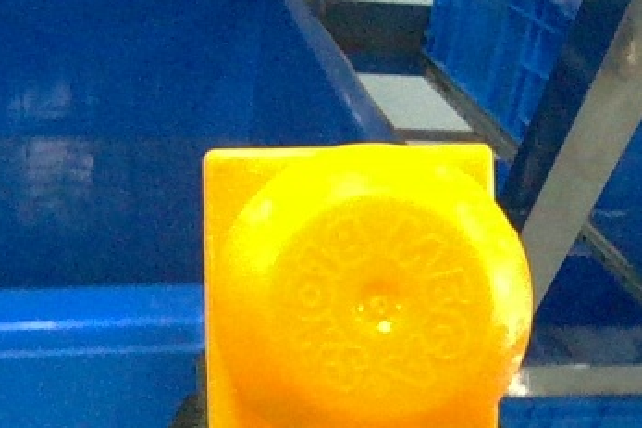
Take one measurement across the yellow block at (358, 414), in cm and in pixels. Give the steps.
True span ≈ 2.8 cm
Edges: (208, 416), (497, 414)
Span in the image = √((497 - 208)² + (416 - 414)²) = 289 px
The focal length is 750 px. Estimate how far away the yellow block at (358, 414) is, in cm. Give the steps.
Distance from the camera = focal length · true span / span in the image = 750 · 2.8 / 289 = 7.3 cm
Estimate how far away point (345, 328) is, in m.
0.07
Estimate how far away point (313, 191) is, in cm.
6.5
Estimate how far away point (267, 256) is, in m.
0.06
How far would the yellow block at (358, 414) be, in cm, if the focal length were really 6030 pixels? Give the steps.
Distance from the camera = focal length · true span / span in the image = 6030 · 2.8 / 289 = 58.4 cm
